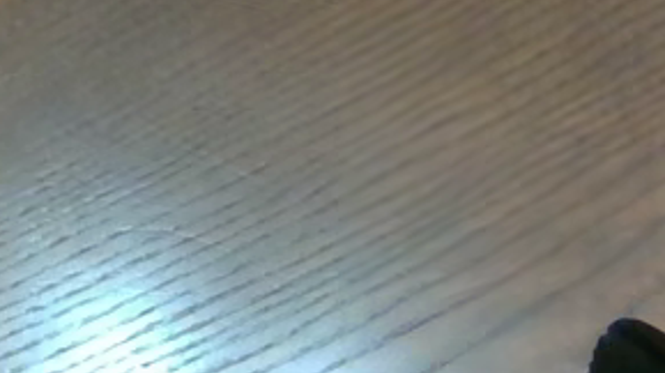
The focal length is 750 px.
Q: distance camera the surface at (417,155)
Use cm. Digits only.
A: 23.6
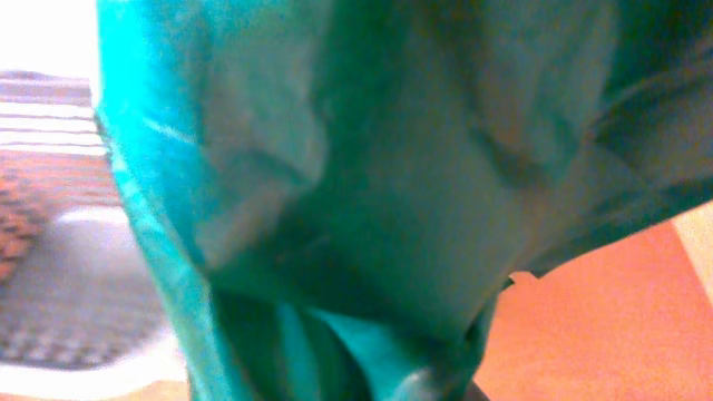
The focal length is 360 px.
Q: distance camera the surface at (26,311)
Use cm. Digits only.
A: 48.2
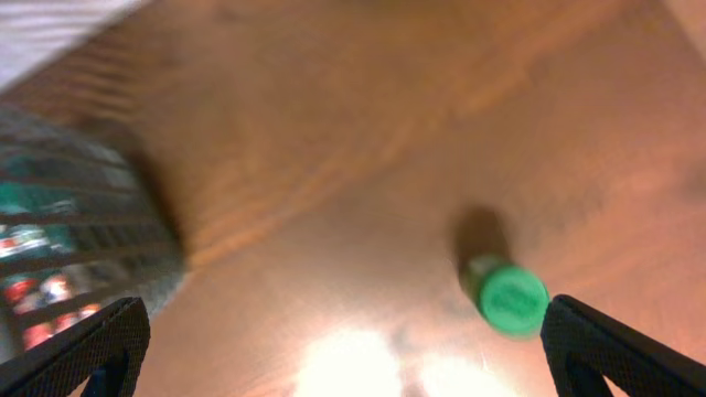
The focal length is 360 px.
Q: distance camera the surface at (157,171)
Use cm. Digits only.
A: 46.7
